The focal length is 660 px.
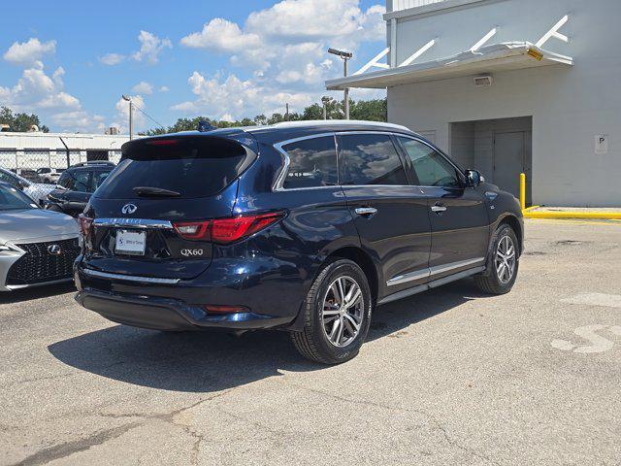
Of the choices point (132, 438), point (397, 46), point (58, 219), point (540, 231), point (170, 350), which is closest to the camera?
point (132, 438)

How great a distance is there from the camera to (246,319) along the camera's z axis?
4.46m

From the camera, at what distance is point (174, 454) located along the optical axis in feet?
11.8

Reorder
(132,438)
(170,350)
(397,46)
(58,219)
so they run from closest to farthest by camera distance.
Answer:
1. (132,438)
2. (170,350)
3. (58,219)
4. (397,46)

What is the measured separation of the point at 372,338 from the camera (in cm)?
580

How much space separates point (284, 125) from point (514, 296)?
11.7ft

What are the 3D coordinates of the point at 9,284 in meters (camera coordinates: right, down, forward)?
(-3.40, 0.59, 7.42)

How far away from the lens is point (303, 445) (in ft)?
12.0

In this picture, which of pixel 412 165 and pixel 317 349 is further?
pixel 412 165

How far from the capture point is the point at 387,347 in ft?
18.1

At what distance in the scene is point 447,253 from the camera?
6.33 metres

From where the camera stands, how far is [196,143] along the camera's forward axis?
15.9 feet

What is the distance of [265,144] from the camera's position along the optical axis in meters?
4.82

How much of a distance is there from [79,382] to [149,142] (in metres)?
1.88

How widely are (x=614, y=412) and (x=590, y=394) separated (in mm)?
289

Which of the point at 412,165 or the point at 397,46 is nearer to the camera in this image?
the point at 412,165

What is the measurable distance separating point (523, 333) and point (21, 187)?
32.8 feet

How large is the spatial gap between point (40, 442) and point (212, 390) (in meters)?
1.19

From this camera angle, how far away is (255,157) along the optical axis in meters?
4.71

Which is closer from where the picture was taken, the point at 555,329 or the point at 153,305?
the point at 153,305

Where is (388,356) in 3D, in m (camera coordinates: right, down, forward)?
(0.62, 0.99, 5.25)

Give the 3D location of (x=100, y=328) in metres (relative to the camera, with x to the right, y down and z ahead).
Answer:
(-2.03, 0.92, 6.37)

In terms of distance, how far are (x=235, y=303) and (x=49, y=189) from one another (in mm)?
11060
